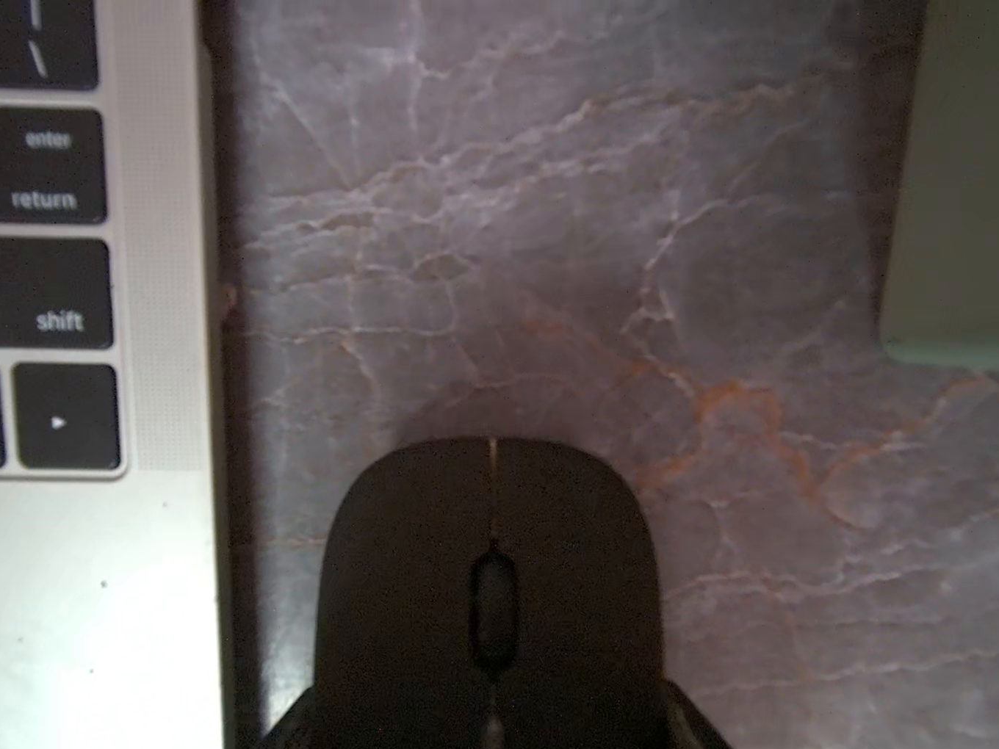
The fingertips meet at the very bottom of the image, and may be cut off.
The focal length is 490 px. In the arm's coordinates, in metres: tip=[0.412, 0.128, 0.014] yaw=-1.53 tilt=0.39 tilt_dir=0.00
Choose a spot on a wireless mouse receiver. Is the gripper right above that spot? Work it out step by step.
Wireless mouse receiver: pixel (228, 297)
Spot straight below the gripper: (486, 712)
Error right in the image ≈ -0.047 m
Error up in the image ≈ 0.073 m
Image right, in the arm's axes = (cos(yaw), sin(yaw)) = (cos(-1.53), sin(-1.53)) = (0.041, -0.999)
Image up, in the arm's axes = (-sin(yaw), cos(yaw)) = (0.999, 0.041)
Move = error right × image right + error up × image up = -0.047 × (0.041, -0.999) + 0.073 × (0.999, 0.041) = (0.071, 0.050) m
New position = tip + move = (0.412, 0.128) + (0.071, 0.050) = (0.483, 0.178) m
Distance to move = √(0.071² + 0.050²) = 0.087 m
Lined up (within 0.02 m)? 0.087 ≥ 0.02, so no
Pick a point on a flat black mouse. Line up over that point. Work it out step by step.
Flat black mouse: pixel (490, 534)
Spot straight below the gripper: (486, 712)
Error right in the image ≈ 0.001 m
Error up in the image ≈ 0.037 m
Image right, in the arm's axes = (cos(yaw), sin(yaw)) = (cos(-1.53), sin(-1.53)) = (0.041, -0.999)
Image up, in the arm's axes = (-sin(yaw), cos(yaw)) = (0.999, 0.041)
Move = error right × image right + error up × image up = 0.001 × (0.041, -0.999) + 0.037 × (0.999, 0.041) = (0.037, 0.001) m
New position = tip + move = (0.412, 0.128) + (0.037, 0.001) = (0.449, 0.129) m
Distance to move = √(0.037² + 0.001²) = 0.037 m
Lined up to begin with (within 0.02 m)? 0.037 ≥ 0.02, so no
